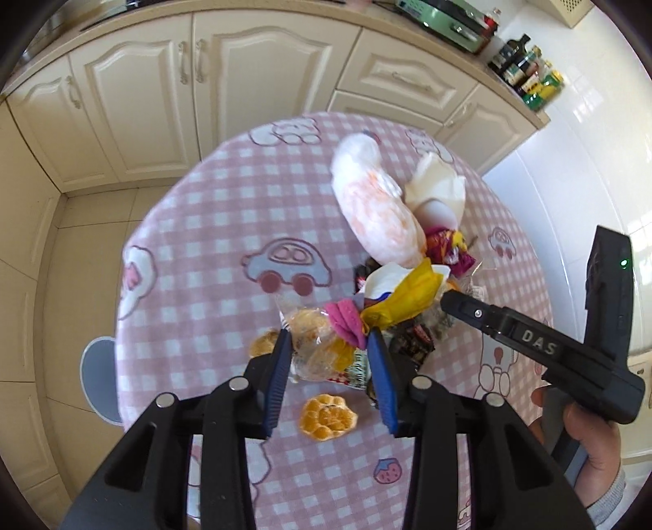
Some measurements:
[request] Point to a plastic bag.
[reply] (379, 216)
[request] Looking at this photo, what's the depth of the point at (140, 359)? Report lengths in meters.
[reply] 0.14 metres from the camera.
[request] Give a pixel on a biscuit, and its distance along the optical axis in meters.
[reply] (328, 418), 0.16 metres
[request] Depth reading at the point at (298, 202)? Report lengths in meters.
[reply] The camera is 0.22 metres from the point at (298, 202).
